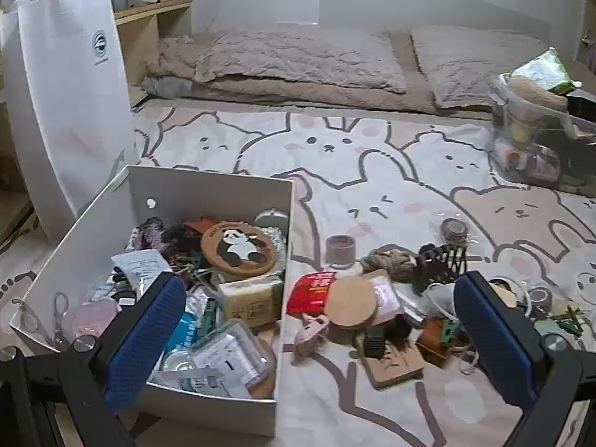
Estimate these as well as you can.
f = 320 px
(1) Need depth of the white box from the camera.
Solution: 44.7 centimeters
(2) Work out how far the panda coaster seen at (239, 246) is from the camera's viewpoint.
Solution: 38.9 centimeters
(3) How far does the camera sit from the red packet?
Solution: 39.4 centimeters
